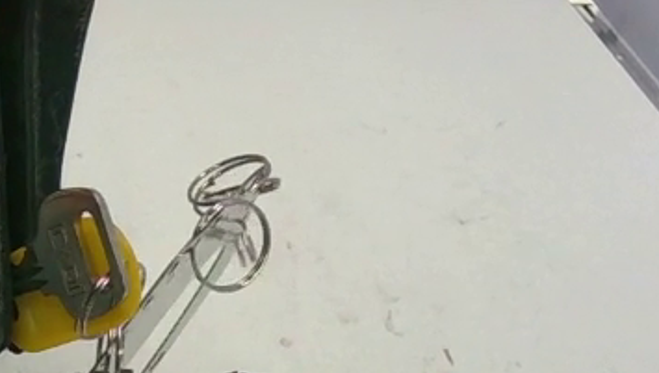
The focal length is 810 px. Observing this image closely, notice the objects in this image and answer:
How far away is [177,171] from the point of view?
54.9 cm

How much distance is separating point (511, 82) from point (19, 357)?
1.700 ft

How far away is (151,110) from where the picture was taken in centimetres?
58.0

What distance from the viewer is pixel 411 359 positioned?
1.683 ft

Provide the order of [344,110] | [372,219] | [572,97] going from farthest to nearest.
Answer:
[572,97], [344,110], [372,219]

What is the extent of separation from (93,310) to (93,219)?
0.02m

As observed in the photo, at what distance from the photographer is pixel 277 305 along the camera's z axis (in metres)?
0.50

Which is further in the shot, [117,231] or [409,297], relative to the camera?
[409,297]

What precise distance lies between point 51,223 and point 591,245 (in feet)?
1.85

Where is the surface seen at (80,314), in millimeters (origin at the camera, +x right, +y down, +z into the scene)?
(-48, 24, 148)

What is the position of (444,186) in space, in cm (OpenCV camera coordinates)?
(8.4, 0.2, 63.9)

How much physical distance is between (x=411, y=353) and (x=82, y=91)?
11.46 inches

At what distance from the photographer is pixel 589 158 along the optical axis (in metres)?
0.73

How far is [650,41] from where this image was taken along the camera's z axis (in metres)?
0.89

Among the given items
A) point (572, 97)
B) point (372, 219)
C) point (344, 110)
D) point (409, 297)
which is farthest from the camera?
point (572, 97)

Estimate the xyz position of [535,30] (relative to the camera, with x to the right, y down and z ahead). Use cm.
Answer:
(19.4, -14.8, 84.9)

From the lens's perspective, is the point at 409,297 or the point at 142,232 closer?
the point at 142,232

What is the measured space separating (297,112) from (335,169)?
0.199ft

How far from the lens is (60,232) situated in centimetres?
14.8

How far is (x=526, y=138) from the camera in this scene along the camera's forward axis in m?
0.72

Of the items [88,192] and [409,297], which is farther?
[409,297]

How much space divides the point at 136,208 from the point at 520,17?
1.623 feet

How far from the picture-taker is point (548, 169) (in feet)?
2.30
